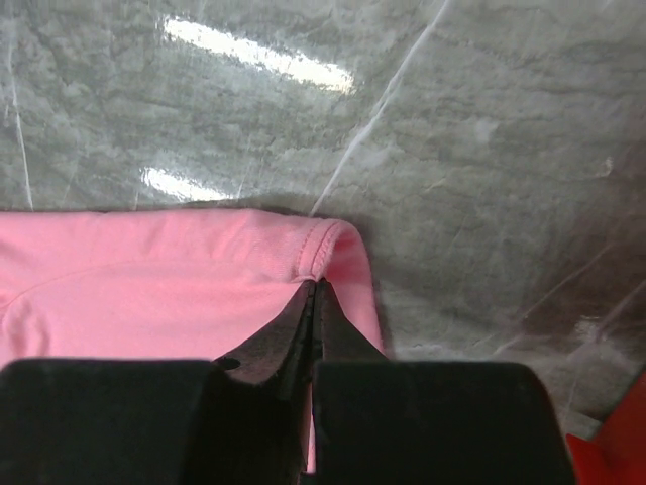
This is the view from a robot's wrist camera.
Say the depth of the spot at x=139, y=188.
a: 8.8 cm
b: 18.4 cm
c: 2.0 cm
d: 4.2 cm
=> b
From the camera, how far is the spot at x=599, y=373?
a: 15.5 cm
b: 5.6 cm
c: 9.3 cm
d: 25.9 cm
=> a
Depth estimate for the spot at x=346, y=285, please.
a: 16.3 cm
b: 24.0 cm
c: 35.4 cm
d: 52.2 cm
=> a
